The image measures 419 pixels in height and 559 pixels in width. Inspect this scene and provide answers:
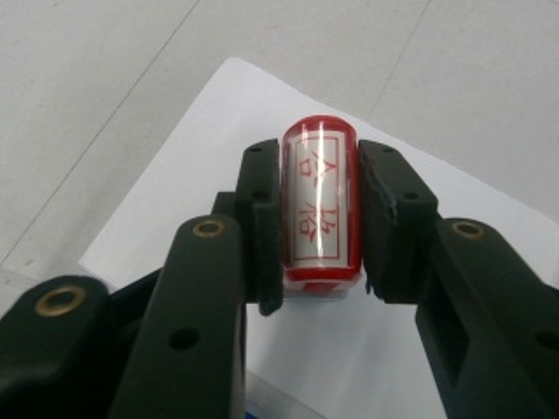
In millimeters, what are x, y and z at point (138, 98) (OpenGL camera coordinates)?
(-57, 45, -157)

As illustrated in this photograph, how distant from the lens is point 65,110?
155mm

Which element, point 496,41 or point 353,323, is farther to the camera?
point 496,41

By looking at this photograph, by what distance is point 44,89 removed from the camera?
6.22 inches

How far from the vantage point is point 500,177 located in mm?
147

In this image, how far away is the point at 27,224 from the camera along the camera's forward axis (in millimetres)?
142

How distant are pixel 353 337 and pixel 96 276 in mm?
93

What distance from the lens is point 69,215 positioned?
0.143m

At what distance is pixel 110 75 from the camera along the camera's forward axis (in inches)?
6.29

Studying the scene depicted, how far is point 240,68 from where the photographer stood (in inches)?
6.27

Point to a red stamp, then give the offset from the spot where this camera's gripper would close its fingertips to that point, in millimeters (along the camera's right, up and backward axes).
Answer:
(320, 208), offset (3, -4, 5)

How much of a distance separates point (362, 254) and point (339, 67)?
0.093 meters

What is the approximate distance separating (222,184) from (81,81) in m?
0.076

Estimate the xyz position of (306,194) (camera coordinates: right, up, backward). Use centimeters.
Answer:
(0.7, 0.4, -10.4)

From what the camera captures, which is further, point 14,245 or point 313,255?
point 14,245

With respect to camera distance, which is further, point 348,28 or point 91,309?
point 348,28

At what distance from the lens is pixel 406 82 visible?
0.159 metres

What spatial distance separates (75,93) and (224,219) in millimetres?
114
